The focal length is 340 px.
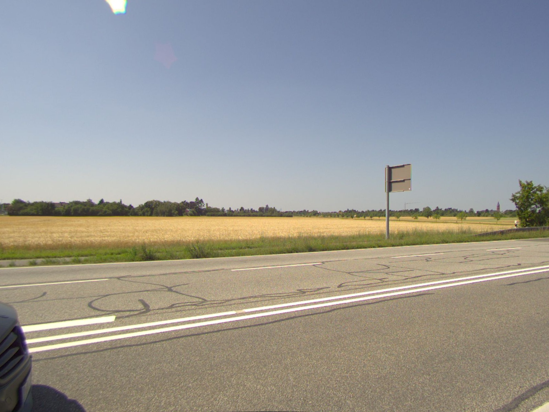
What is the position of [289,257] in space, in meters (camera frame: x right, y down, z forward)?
(0.49, 1.69, 11.48)

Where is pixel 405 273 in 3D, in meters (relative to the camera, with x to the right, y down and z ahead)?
(3.05, 1.52, 7.88)

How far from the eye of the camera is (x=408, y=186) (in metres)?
23.4

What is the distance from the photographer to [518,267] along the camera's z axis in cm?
897

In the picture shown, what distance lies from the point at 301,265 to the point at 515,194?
128 feet

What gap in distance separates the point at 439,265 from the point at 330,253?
13.9ft

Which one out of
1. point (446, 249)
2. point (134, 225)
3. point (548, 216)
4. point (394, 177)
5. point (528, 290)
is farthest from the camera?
point (134, 225)

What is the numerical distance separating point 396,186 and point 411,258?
574 inches

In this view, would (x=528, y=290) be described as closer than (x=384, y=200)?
Yes

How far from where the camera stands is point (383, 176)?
82.4ft

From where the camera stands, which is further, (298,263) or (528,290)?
(298,263)

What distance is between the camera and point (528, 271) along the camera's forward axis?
27.6ft

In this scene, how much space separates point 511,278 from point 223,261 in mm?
7457

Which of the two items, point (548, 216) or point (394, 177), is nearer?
point (394, 177)

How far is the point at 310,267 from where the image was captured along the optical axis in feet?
29.8

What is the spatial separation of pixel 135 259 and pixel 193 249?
207cm

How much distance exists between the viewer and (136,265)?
384 inches

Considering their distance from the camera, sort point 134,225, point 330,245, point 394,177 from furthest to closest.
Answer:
point 134,225
point 394,177
point 330,245

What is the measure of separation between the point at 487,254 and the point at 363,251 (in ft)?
13.9

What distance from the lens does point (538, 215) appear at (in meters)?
37.3

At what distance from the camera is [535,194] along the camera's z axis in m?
36.9

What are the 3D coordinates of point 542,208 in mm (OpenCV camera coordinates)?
(29909, 231, 37903)

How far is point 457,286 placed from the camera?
670cm
